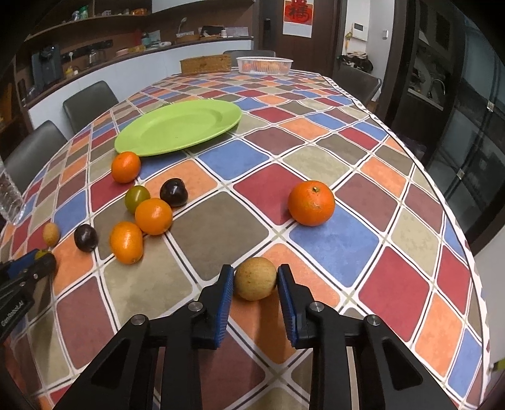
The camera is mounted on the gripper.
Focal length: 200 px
1. Compared to the dark fruit at 172,192, does the tan round fruit at 256,273 lie to the left or the right in this wrist-camera image?
right
2. left or right: which way does the lime-green plate at 177,125 go to reach the white basket at 272,66?
right
3. If the fingers spread to 3.3 inches, is the orange at 311,201 too wide for them?
no
4. Which direction, right or left, gets the orange at 311,201 over to the lime-green plate at 177,125?
left
